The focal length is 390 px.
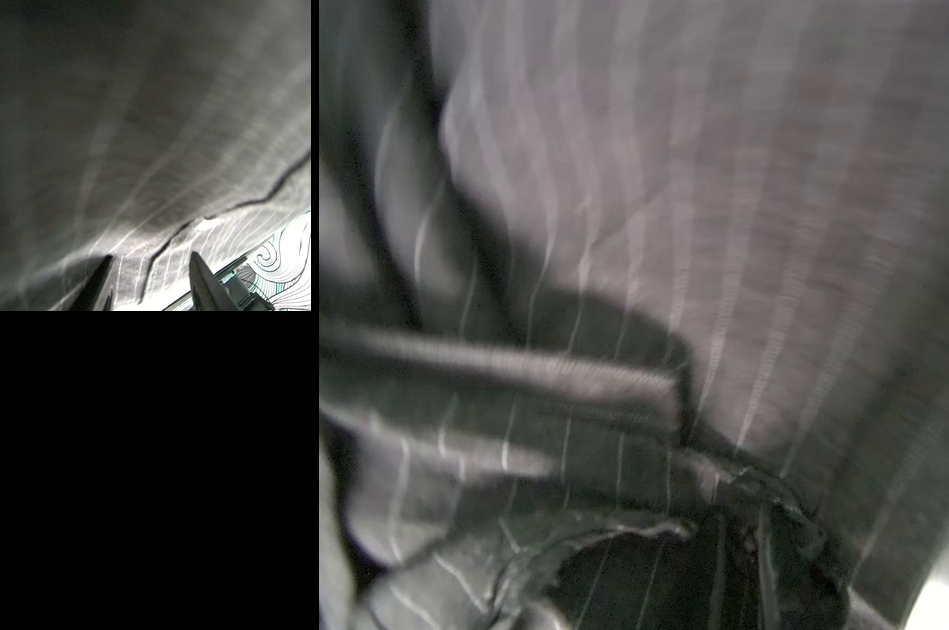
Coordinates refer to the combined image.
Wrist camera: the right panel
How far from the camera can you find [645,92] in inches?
3.09

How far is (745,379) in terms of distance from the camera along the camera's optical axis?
0.087 meters

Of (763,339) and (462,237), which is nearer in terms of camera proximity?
(763,339)

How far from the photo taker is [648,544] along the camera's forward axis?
10.3 cm

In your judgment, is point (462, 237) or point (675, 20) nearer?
point (675, 20)

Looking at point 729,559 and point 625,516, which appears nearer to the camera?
point 729,559

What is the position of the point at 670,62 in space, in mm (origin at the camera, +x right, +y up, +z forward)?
(7, 45, 74)

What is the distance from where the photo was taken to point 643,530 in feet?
0.333

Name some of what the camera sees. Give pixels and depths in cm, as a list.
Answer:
- pinstriped fabric (770, 198): 7.3 cm

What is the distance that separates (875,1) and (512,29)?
0.238 ft

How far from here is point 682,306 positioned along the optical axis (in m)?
0.089

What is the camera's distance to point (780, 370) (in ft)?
0.276

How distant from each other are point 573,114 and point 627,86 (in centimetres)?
1.4

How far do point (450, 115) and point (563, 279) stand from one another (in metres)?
0.042

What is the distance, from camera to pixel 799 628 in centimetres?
5.7

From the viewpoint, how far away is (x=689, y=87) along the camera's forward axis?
0.073 metres

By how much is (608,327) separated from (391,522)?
77mm

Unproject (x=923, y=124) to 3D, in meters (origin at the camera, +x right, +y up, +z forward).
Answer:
(0.049, 0.031, 0.057)
